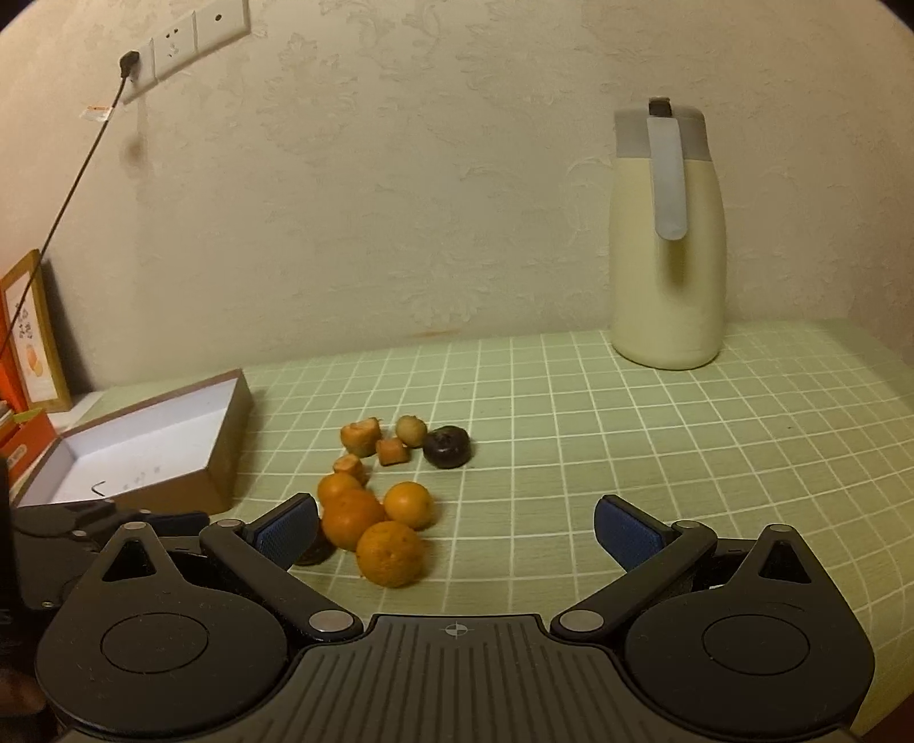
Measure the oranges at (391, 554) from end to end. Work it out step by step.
Real size ≈ 4.3 cm
Edges: (356, 545), (427, 563)
Apparent size = √((427 − 356)² + (563 − 545)²) = 73 px
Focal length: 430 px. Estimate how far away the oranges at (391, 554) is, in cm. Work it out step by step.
Distance from the camera = focal length × real size ÷ apparent size = 430 × 4.3 ÷ 73 = 25.3 cm
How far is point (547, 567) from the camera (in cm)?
24.0
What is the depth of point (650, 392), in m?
0.383
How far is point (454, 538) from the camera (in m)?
0.275
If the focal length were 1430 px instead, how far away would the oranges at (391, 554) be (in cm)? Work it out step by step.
Distance from the camera = focal length × real size ÷ apparent size = 1430 × 4.3 ÷ 73 = 84.2 cm
